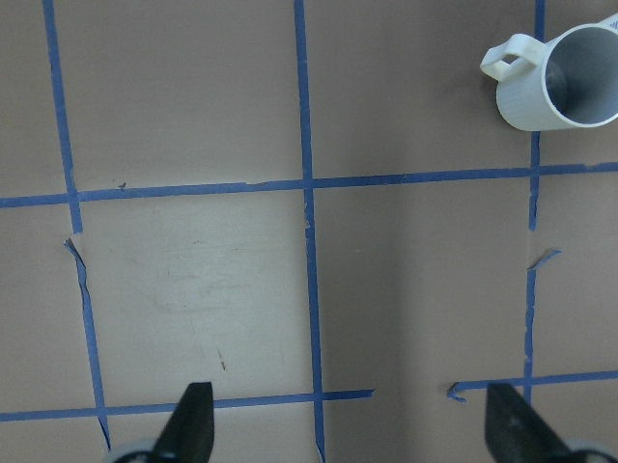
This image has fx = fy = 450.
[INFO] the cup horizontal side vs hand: right
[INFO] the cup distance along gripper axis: 320 mm
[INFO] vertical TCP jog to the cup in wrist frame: up by 175 mm
